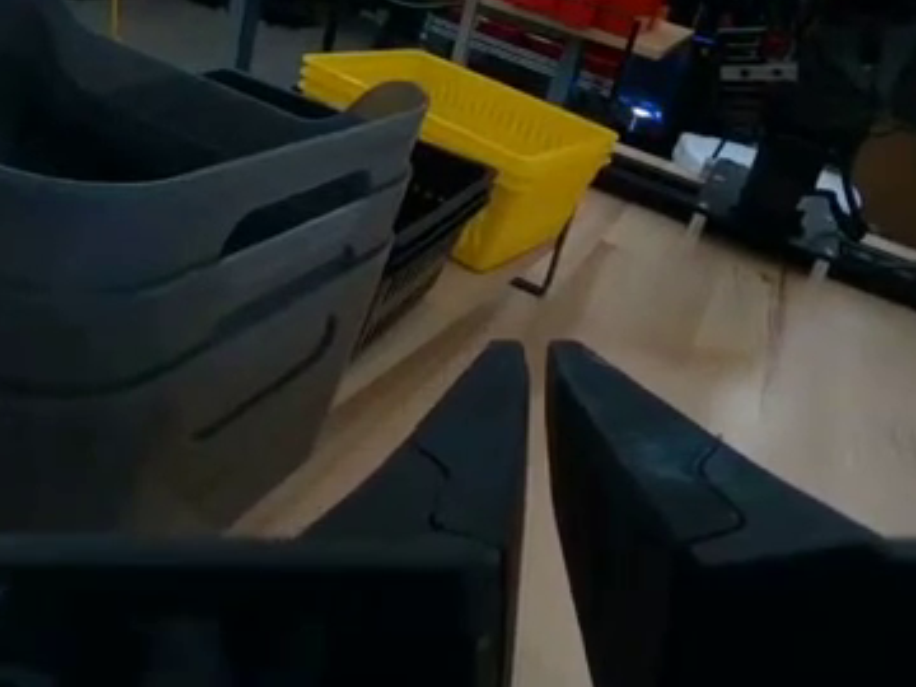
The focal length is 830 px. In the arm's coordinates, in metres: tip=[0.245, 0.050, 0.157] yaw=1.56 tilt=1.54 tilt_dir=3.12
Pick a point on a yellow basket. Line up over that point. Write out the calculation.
Yellow basket: pixel (533, 207)
Going straight down, the gripper lands: below the picture
Gap right in the picture: about 0.046 m
Gap up in the picture: about 0.317 m
Picture right, in the arm's axes = (cos(yaw), sin(yaw)) = (cos(1.56), sin(1.56)) = (0.011, 1.000)
Picture up, in the arm's axes = (-sin(yaw), cos(yaw)) = (-1.000, 0.011)
Move = gap right * picture right + gap up * picture up = 0.046 * (0.011, 1.000) + 0.317 * (-1.000, 0.011) = (-0.316, 0.049) m
New position = tip + move = (0.245, 0.050) + (-0.316, 0.049) = (-0.071, 0.099) m
Length of the move = sqrt((-0.316)^2 + 0.049^2) = 0.320 m
Lined up to begin with (within 0.02 m)? 0.320 >= 0.02, so no
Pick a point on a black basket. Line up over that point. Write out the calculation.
Black basket: pixel (421, 250)
Going straight down, the gripper lands: below the picture
Gap right in the picture: about -0.010 m
Gap up in the picture: about 0.207 m
Picture right, in the arm's axes = (cos(yaw), sin(yaw)) = (cos(1.56), sin(1.56)) = (0.011, 1.000)
Picture up, in the arm's axes = (-sin(yaw), cos(yaw)) = (-1.000, 0.011)
Move = gap right * picture right + gap up * picture up = -0.010 * (0.011, 1.000) + 0.207 * (-1.000, 0.011) = (-0.207, -0.008) m
New position = tip + move = (0.245, 0.050) + (-0.207, -0.008) = (0.038, 0.042) m
Length of the move = sqrt((-0.207)^2 + (-0.008)^2) = 0.207 m
Lined up to begin with (within 0.02 m)? 0.207 >= 0.02, so no
